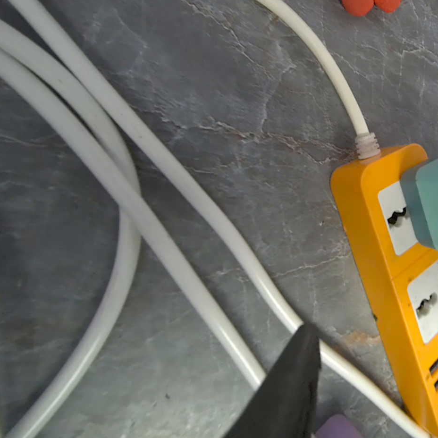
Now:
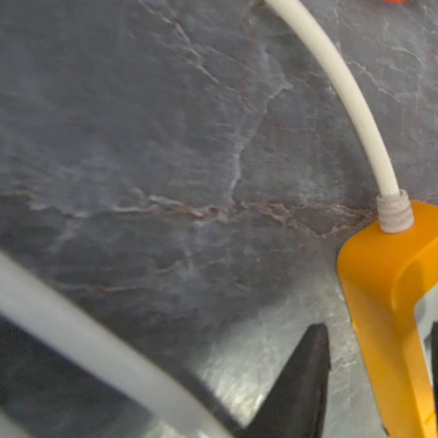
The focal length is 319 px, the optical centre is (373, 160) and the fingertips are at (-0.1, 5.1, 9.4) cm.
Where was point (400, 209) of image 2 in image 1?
[369, 141]
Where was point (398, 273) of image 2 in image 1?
[364, 170]
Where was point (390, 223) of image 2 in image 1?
[363, 152]
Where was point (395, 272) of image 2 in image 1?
[363, 170]
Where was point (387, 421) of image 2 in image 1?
[374, 306]
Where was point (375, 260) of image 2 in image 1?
[352, 172]
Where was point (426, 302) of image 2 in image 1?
[387, 196]
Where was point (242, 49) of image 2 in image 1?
[266, 43]
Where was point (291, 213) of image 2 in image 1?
[298, 144]
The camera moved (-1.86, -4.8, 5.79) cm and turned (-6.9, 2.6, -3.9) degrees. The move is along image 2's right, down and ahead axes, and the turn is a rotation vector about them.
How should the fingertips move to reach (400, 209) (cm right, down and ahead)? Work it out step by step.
Same point in image 1: (369, 141)
Lens distortion: small
With the camera's turn undone = (369, 141) rotated by (6.9, -2.6, 3.9) degrees = (357, 101)
Shift in y = 101 - 209 = -108 px
Pixels from centre = 101 - 160 = -59 px
Depth = (focal length * move down - pixels from centre * move ahead) / shift = (319 * (-4.8) - (-59) * 5.79) / (-108) = (-1531.2 - (-341.61)) / (-108) = -1189.59 / (-108) = 11.0 cm
Right of the camera = (x - centre x) * depth / focal length = (400 - 373) * 11.0 / 319 = 0.9 cm
Down from the camera = (y - centre y) * depth / focal length = (209 - 160) * 11.0 / 319 = 1.7 cm
Offset = (right, down, depth) - fingertips = (0.9, 1.7, 11.0) - (-0.1, 5.1, 9.4) = (1.0, -3.4, 1.6) cm
Between the fingers? no
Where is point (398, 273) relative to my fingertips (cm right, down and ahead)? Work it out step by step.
Same point in image 1: (364, 170)
Lens distortion: small
With the camera's turn undone = (364, 170) rotated by (6.9, -2.6, 3.9) degrees = (350, 130)
Shift in y = 130 - 273 = -143 px
Pixels from centre = 130 - 160 = -30 px
Depth = (focal length * move down - pixels from centre * move ahead) / shift = (319 * (-4.8) - (-30) * 5.79) / (-143) = (-1531.2 - (-173.7)) / (-143) = -1357.5 / (-143) = 9.5 cm
Right of the camera ≈ 0.8 cm
Down from the camera ≈ 3.2 cm
Offset = (right, down, depth) - fingertips = (0.8, 3.2, 9.5) - (-0.1, 5.1, 9.4) = (0.9, -1.9, 0.1) cm
Between the fingers? maybe
